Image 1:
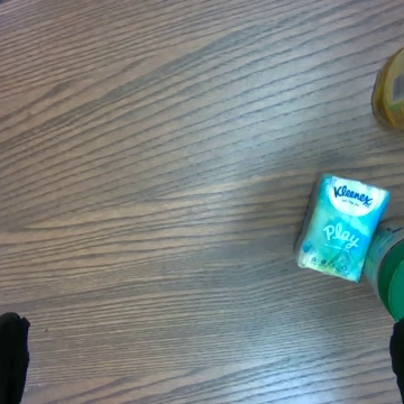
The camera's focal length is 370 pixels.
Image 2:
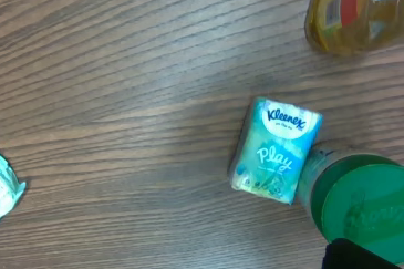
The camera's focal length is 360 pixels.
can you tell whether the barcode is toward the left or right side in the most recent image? right
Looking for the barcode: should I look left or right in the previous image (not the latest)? right
